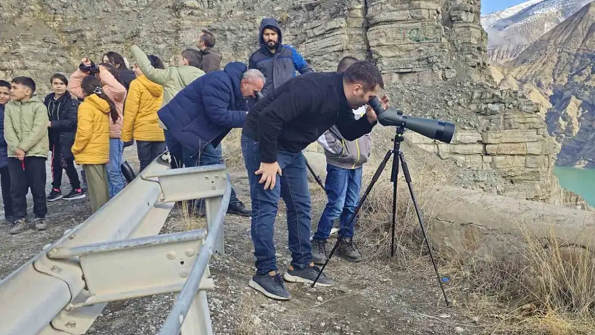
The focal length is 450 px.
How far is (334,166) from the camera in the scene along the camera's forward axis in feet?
13.3

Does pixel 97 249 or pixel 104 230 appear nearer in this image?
pixel 97 249

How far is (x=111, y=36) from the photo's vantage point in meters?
22.7

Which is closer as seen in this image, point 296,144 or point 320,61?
point 296,144

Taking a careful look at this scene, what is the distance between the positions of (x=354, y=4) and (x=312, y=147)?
11.1 m

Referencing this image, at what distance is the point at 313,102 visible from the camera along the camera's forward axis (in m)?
2.89

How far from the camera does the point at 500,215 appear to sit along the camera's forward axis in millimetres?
3629

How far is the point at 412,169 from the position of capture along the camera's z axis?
8305mm

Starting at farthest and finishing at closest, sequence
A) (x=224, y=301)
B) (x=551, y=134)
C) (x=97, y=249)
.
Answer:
(x=551, y=134), (x=224, y=301), (x=97, y=249)

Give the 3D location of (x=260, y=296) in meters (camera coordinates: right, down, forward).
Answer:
(-0.25, 0.88, 3.07)

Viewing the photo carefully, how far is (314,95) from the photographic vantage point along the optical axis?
114 inches

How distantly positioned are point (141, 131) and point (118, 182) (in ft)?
2.04

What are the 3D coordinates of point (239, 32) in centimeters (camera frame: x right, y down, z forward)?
(-288, -674, 2261)

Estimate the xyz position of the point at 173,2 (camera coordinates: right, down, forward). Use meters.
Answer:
(-6.40, -8.51, 23.28)

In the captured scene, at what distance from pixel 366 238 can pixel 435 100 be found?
14187 millimetres

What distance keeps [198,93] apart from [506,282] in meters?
3.10

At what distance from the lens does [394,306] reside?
3223 mm

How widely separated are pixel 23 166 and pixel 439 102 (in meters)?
15.1

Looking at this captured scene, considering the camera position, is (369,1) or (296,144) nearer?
(296,144)

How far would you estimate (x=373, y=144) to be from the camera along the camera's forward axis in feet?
48.0

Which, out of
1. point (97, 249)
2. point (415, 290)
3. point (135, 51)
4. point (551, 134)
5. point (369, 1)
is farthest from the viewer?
point (551, 134)

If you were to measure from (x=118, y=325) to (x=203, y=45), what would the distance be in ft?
13.3

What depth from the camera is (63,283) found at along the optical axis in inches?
63.7
